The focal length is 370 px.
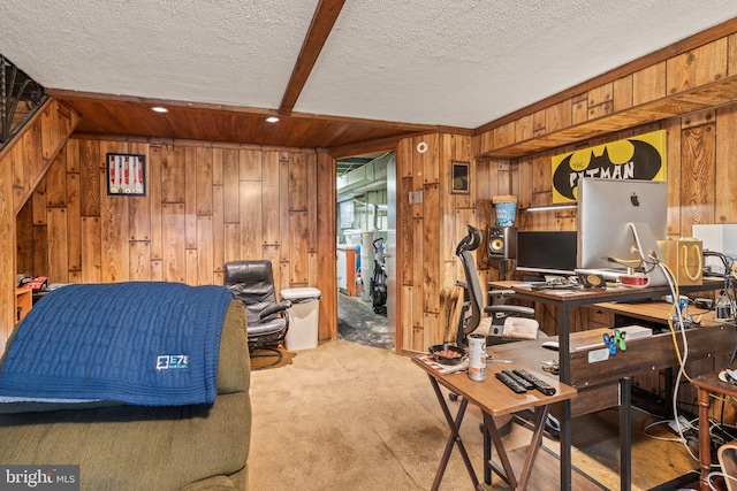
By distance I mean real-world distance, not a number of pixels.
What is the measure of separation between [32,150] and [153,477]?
2.74 metres

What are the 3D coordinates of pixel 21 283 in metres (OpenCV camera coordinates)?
(-2.74, 0.30, 2.94)

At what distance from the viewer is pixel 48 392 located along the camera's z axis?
0.92m

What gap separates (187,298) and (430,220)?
2988 millimetres

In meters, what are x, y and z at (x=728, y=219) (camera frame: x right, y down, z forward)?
(2.30, -0.17, 2.38)

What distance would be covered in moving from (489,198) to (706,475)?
9.35 ft

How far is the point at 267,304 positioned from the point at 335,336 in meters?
1.04

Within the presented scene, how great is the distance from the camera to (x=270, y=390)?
3111mm

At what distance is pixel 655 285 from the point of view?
167cm

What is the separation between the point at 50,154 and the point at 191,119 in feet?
3.53

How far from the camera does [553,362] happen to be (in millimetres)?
1737

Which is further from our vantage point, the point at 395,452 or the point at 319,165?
the point at 319,165

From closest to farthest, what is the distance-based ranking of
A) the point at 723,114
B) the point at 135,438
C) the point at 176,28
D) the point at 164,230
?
the point at 135,438 → the point at 176,28 → the point at 723,114 → the point at 164,230

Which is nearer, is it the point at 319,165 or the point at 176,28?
the point at 176,28

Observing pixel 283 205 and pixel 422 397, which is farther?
pixel 283 205

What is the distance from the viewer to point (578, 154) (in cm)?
334

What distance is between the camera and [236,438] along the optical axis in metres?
1.00

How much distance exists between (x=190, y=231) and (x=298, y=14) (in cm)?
296

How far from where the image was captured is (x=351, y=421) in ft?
8.44

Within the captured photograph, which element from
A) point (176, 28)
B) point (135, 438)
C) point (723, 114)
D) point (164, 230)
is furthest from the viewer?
point (164, 230)

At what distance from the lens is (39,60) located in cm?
229

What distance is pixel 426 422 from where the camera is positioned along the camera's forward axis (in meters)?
2.54

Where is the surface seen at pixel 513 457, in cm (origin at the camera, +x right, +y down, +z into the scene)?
(80, 117, 205)
